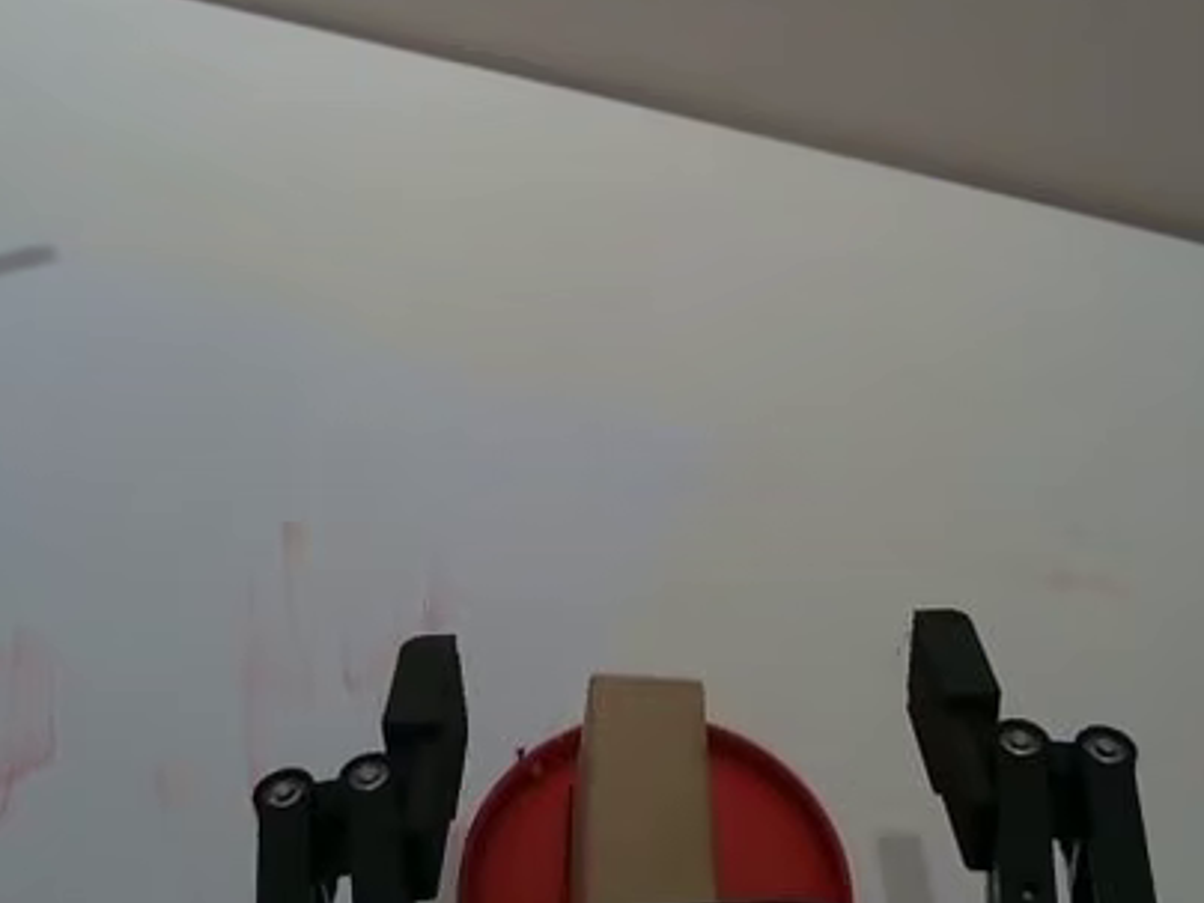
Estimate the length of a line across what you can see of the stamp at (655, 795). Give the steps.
Actual size ≈ 1.9 cm
Endpoints: (576, 795), (710, 795)
Size in the image = 710 − 576 = 134 px
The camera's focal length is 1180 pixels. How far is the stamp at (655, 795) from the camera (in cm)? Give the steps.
Depth = focal length × actual size ÷ size in the image = 1180 × 1.9 ÷ 134 = 16.7 cm
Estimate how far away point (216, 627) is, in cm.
23.9
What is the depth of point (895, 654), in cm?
25.0
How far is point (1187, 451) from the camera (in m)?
0.312
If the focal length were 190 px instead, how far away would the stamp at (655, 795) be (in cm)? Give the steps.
Depth = focal length × actual size ÷ size in the image = 190 × 1.9 ÷ 134 = 2.7 cm
